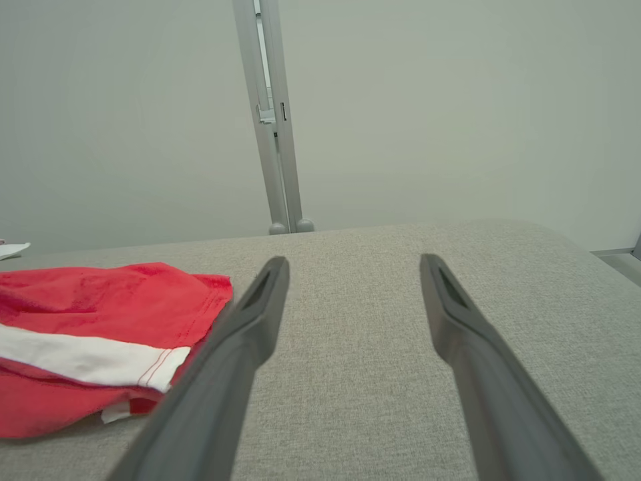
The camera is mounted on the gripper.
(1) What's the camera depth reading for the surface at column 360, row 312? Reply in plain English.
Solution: The surface at column 360, row 312 has a depth from the camera of 29.9 cm.
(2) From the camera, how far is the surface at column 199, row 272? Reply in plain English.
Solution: The distance from the camera to the surface at column 199, row 272 is 38.2 cm.
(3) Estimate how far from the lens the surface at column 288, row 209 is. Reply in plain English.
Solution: The surface at column 288, row 209 lies at roughly 78.8 cm from the camera.
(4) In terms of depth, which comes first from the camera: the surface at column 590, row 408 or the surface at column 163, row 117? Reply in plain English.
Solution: Comparing how far the surface at column 590, row 408 and the surface at column 163, row 117 are from the camera, the nearer is the surface at column 590, row 408.
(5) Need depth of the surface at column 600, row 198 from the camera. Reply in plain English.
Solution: Seen from the camera, the surface at column 600, row 198 lies at a depth of 79.1 cm.
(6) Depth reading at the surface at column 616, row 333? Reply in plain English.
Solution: The surface at column 616, row 333 lies at roughly 25.6 cm from the camera.
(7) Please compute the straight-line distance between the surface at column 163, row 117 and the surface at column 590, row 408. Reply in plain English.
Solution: Measured point to point, the surface at column 163, row 117 and the surface at column 590, row 408 are 77.1 cm apart.
